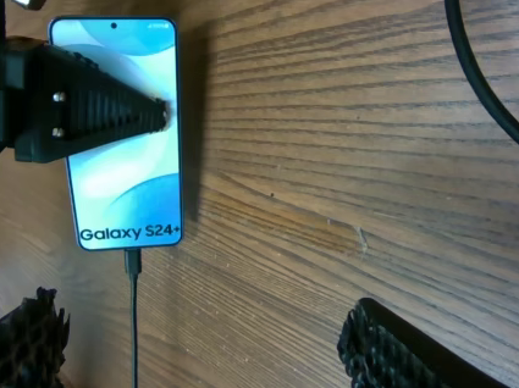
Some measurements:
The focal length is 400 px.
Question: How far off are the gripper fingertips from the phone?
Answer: 17.9 cm

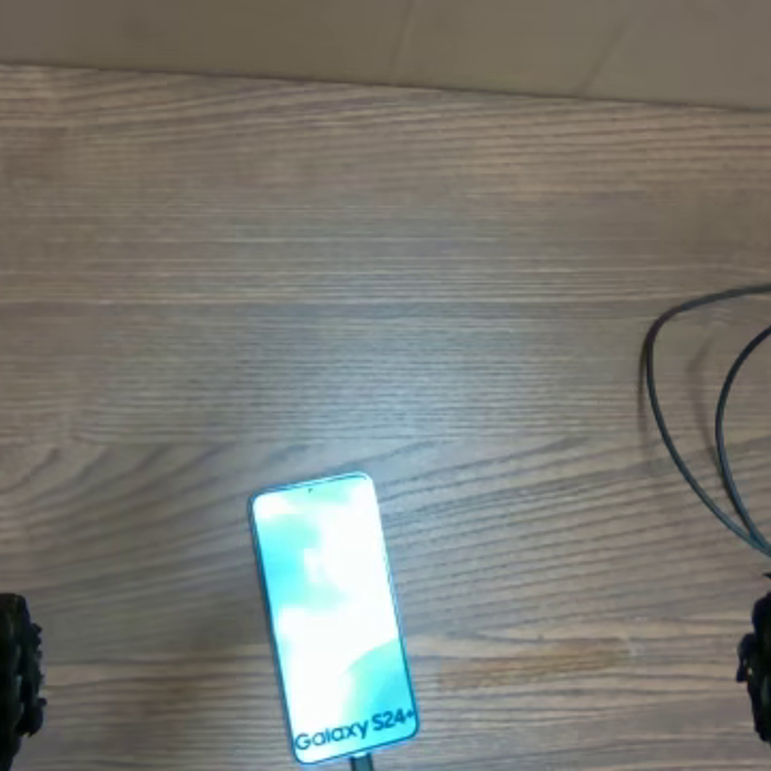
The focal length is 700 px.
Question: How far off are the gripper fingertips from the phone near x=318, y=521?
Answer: 33.2 cm

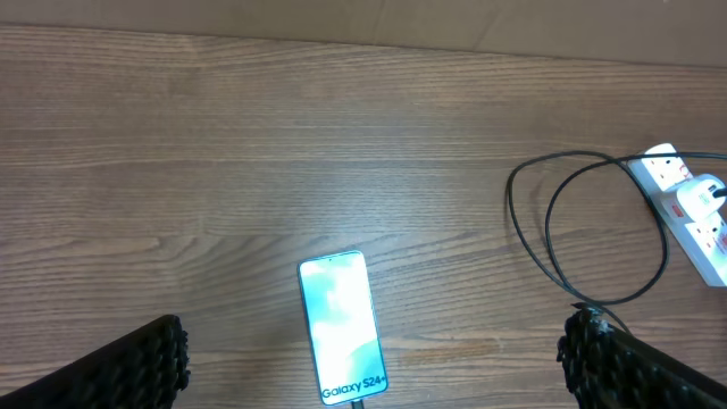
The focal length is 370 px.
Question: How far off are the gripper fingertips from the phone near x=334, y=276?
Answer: 33.2 cm

